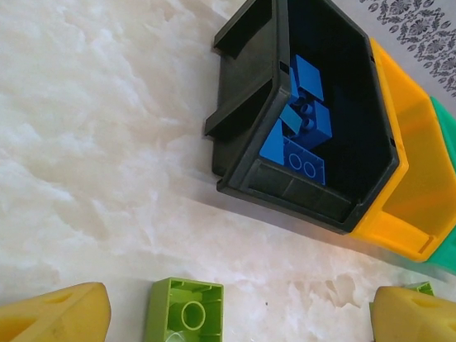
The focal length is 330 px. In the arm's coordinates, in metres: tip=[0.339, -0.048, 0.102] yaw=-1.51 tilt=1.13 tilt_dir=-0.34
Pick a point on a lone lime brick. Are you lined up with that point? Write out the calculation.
Lone lime brick: pixel (186, 315)
Where the gripper would land if lowered straight down: (121, 326)
Gap right in the picture ≈ 0.025 m
Gap up in the picture ≈ 0.006 m
Picture right, in the arm's axes = (cos(yaw), sin(yaw)) = (cos(-1.51), sin(-1.51)) = (0.061, -0.998)
Picture up, in the arm's axes = (-sin(yaw), cos(yaw)) = (0.998, 0.061)
Move = gap right × picture right + gap up × picture up = 0.025 × (0.061, -0.998) + 0.006 × (0.998, 0.061) = (0.008, -0.025) m
Goal = tip + move = (0.339, -0.048) + (0.008, -0.025) = (0.347, -0.073) m
Distance to move = √(0.008² + (-0.025)²) = 0.026 m
Lined up (within 0.02 m)? 0.026 ≥ 0.02, so no
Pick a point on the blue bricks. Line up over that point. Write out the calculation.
Blue bricks: pixel (301, 126)
Where the gripper would land if lowered straight down: (121, 326)
Gap right in the picture ≈ 0.110 m
Gap up in the picture ≈ 0.160 m
Picture right, in the arm's axes = (cos(yaw), sin(yaw)) = (cos(-1.51), sin(-1.51)) = (0.061, -0.998)
Picture up, in the arm's axes = (-sin(yaw), cos(yaw)) = (0.998, 0.061)
Move = gap right × picture right + gap up × picture up = 0.110 × (0.061, -0.998) + 0.160 × (0.998, 0.061) = (0.166, -0.100) m
Goal = tip + move = (0.339, -0.048) + (0.166, -0.100) = (0.505, -0.148) m
Distance to move = √(0.166² + (-0.100)²) = 0.194 m
Already lined up (within 0.02 m)? 0.194 ≥ 0.02, so no
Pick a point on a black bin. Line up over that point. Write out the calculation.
Black bin: pixel (252, 114)
Where the gripper would land if lowered straight down: (121, 326)
Gap right in the picture ≈ 0.036 m
Gap up in the picture ≈ 0.116 m
Picture right, in the arm's axes = (cos(yaw), sin(yaw)) = (cos(-1.51), sin(-1.51)) = (0.061, -0.998)
Picture up, in the arm's axes = (-sin(yaw), cos(yaw)) = (0.998, 0.061)
Move = gap right × picture right + gap up × picture up = 0.036 × (0.061, -0.998) + 0.116 × (0.998, 0.061) = (0.118, -0.029) m
Goal = tip + move = (0.339, -0.048) + (0.118, -0.029) = (0.457, -0.077) m
Distance to move = √(0.118² + (-0.029)²) = 0.122 m
Already lined up (within 0.02 m)? 0.122 ≥ 0.02, so no
